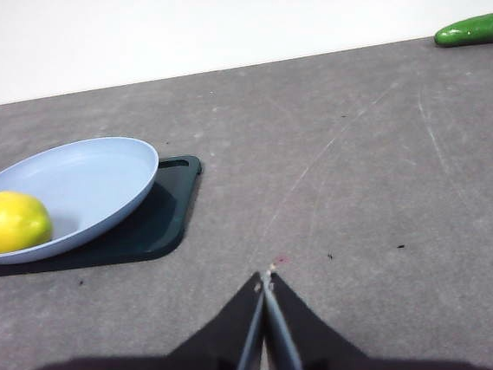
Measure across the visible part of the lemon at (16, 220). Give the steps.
Real size ≈ 4.9 cm
Edge pixels: (16, 191), (16, 249)
Size in pixels = 249 - 191 = 58 px
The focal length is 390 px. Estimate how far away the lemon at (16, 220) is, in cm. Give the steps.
Distance = focal length * real size / size in pixels = 390 * 4.9 / 58 = 32.9 cm
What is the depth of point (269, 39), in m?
0.704
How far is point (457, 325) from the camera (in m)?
0.232
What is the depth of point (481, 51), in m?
0.604
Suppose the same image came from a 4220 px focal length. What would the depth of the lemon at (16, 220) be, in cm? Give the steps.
Distance = focal length * real size / size in pixels = 4220 * 4.9 / 58 = 356.5 cm
